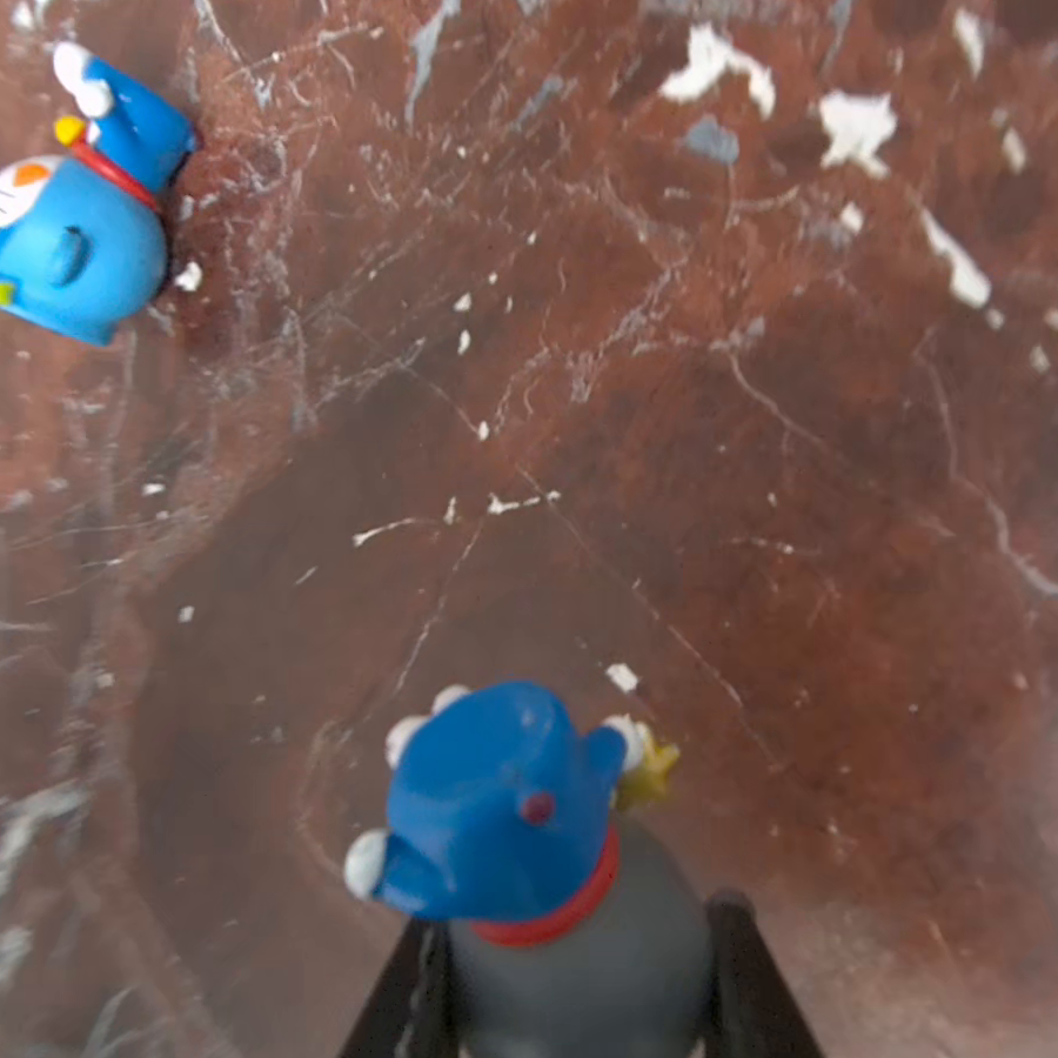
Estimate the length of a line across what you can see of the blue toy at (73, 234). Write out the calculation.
Actual span ≈ 4.4 cm
Endpoints: (29, 321), (148, 88)
Span in the image = √((148 - 29)² + (321 - 88)²) = 262 px
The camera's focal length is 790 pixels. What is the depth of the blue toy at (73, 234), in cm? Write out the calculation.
Distance from the camera = focal length · actual span / span in the image = 790 · 4.4 / 262 = 13.3 cm
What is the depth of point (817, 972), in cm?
12.0
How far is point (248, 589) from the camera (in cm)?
15.9
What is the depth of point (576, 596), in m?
0.131
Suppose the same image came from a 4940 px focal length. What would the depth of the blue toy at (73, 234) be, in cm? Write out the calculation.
Distance from the camera = focal length · actual span / span in the image = 4940 · 4.4 / 262 = 83.0 cm
